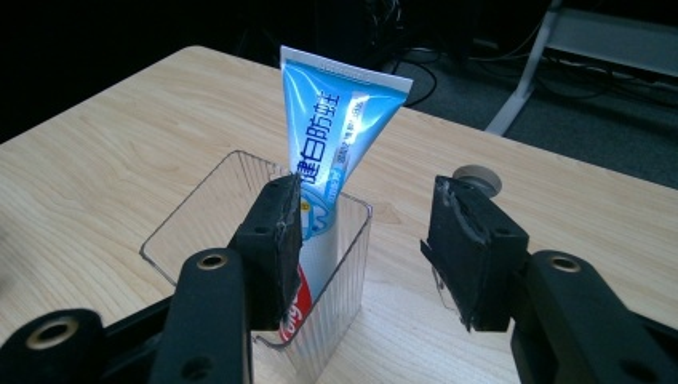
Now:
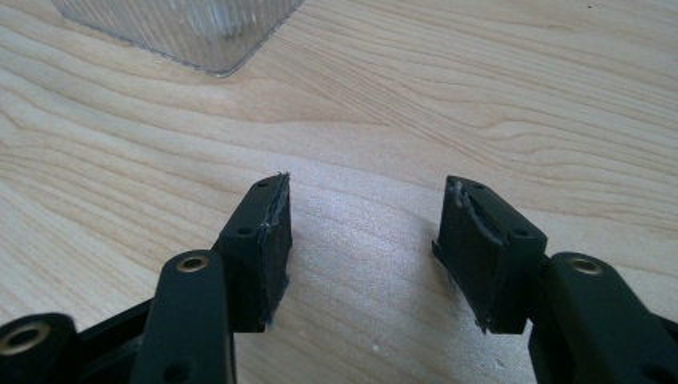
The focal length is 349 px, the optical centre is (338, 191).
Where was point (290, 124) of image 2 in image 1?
out of view
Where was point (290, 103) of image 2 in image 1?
out of view
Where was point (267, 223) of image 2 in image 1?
on the gripper
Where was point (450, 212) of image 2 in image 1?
on the gripper
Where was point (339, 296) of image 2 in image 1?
out of view
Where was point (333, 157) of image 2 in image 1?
out of view
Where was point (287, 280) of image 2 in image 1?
on the gripper
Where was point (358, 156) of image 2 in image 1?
out of view
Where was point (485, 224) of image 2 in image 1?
on the gripper
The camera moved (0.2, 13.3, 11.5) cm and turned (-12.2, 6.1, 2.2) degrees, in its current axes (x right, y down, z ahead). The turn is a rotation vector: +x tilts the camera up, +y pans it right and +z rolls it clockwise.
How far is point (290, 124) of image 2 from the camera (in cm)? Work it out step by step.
Same point in image 1: out of view, so can't triangulate
Estimated depth ≈ 13.3 cm
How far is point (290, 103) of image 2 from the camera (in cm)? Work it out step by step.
Same point in image 1: out of view, so can't triangulate
Estimated depth ≈ 13.8 cm
